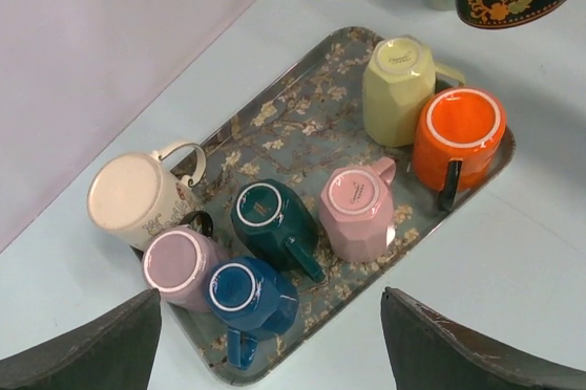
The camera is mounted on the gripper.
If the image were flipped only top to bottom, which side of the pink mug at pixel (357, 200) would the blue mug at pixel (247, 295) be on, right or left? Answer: left
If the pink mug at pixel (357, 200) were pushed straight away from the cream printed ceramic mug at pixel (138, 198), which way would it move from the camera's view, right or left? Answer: right
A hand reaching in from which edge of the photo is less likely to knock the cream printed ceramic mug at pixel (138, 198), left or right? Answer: right
